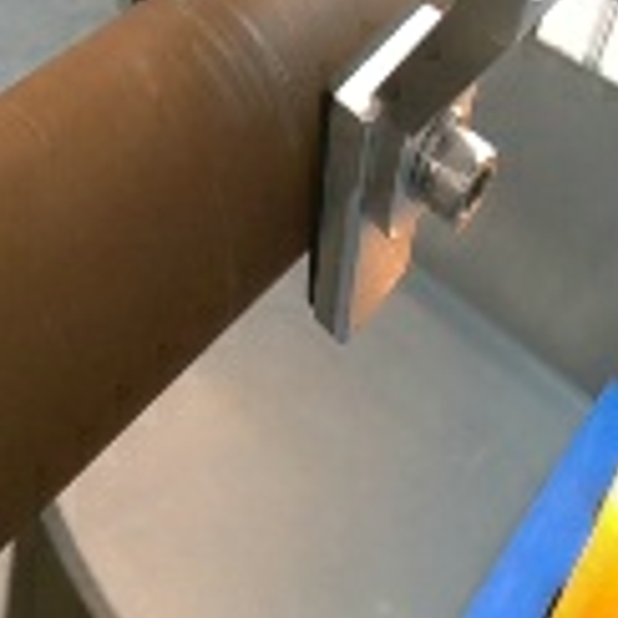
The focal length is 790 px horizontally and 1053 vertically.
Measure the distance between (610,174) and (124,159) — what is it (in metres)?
0.506

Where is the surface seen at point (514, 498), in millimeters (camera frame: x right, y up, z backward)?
(113, -80, -451)

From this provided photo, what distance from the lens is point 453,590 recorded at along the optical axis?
0.379m

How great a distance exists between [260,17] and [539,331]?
49.0 cm

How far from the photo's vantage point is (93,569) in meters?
0.310

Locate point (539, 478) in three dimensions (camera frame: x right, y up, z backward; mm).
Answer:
(133, -74, -473)

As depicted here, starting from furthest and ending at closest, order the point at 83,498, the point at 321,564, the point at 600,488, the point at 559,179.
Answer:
the point at 559,179 > the point at 600,488 > the point at 321,564 > the point at 83,498

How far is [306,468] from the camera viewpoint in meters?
0.406

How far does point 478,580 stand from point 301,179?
302 millimetres

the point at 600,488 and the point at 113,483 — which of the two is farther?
the point at 600,488

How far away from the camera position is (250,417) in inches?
16.54

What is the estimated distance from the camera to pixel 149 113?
10.9cm

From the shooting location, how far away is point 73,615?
0.742 feet

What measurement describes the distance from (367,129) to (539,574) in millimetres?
245

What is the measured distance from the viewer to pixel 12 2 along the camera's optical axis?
444mm

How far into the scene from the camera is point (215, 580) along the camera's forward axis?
12.99 inches

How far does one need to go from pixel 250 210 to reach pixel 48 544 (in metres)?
0.146

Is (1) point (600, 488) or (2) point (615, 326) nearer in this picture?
(1) point (600, 488)

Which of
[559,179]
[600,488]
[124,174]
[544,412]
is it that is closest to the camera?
[124,174]

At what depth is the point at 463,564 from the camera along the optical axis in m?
0.395

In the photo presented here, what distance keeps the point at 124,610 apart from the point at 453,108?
0.234m

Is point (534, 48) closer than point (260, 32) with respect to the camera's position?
No

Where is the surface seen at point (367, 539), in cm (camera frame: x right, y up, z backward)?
(2.7, -8.3, -38.3)
